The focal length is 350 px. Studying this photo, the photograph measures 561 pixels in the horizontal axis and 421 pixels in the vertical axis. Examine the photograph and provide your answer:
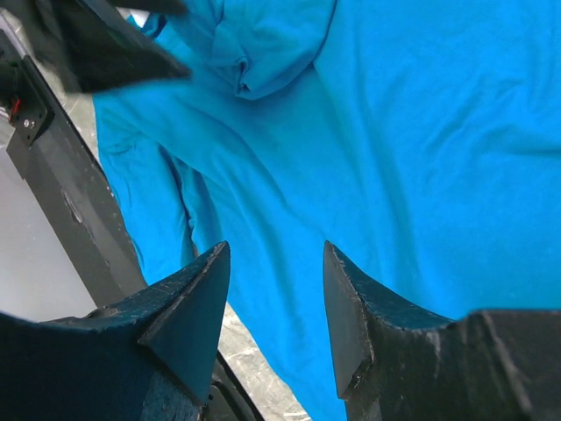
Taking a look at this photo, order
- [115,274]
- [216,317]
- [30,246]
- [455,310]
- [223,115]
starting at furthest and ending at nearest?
[30,246] > [115,274] > [223,115] > [455,310] > [216,317]

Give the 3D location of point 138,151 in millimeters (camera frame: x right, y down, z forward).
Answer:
(-171, -66, 394)

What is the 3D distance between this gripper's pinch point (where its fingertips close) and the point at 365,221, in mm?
154

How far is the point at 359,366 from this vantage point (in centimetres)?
7.1

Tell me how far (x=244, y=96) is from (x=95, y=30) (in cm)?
12.4

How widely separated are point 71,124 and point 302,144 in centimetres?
34.0

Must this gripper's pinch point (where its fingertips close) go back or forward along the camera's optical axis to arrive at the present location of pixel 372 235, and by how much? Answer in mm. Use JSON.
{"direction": "forward", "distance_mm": 134}

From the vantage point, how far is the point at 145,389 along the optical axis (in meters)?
0.07

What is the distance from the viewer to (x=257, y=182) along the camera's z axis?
0.33 metres

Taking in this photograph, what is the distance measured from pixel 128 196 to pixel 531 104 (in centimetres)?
39.6

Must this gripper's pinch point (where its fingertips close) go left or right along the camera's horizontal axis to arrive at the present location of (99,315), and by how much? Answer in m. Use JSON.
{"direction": "left", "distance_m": 0.035}

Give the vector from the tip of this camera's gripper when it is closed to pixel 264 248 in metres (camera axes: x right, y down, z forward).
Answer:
(-0.016, 0.019, 0.171)

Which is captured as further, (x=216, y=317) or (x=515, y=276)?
(x=515, y=276)

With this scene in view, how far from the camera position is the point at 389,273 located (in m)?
0.28

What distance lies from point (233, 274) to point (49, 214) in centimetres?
31.0

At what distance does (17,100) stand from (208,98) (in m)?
0.34

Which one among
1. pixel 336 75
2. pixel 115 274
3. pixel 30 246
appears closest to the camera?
pixel 336 75

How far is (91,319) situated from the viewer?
2.73 inches

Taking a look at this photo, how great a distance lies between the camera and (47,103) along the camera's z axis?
0.47 m

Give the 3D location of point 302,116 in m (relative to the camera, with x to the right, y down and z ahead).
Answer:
(0.014, -0.082, 0.307)

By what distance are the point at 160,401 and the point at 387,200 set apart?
236mm

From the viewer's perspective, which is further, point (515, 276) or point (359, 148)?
point (359, 148)

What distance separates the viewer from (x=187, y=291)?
9.2cm

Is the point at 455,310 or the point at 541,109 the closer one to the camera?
the point at 541,109

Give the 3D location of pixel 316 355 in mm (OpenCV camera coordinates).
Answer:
(25, 131, 308)

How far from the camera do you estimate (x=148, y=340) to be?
6.4 centimetres

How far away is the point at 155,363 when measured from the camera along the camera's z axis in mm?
68
